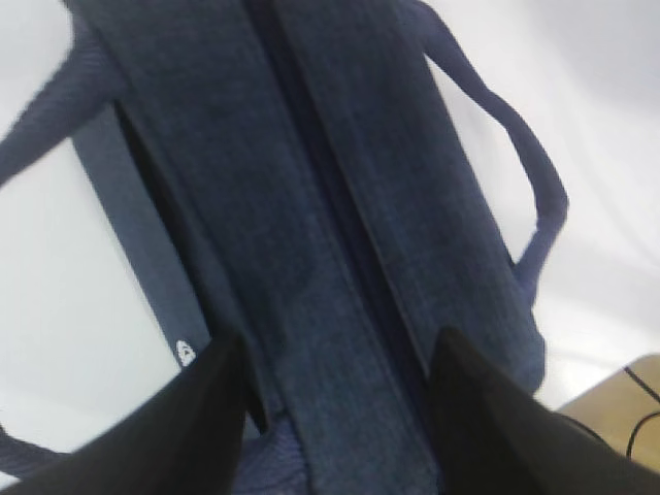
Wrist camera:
The lunch bag at column 207, row 155 is it farther from camera than the spot at column 106, row 463? Write 1 for yes and 0 for no. 1
What is the direct line distance between the spot at column 106, row 463 and the lunch bag at column 207, row 155? Roughly 8.3 centimeters.
distance from camera to the spot at column 425, row 100? Maybe 16.3 centimeters.
